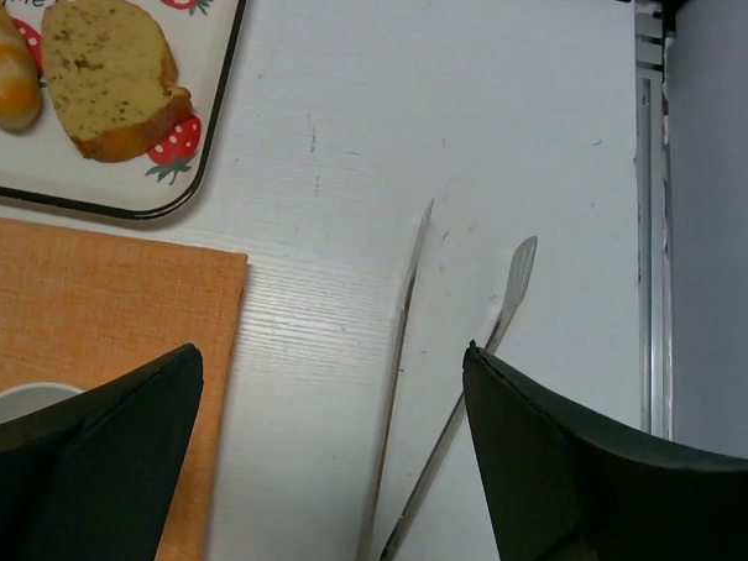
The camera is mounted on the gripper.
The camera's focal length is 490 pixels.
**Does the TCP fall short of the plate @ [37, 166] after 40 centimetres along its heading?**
no

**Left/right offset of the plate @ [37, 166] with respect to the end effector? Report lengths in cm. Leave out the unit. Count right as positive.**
-22.4

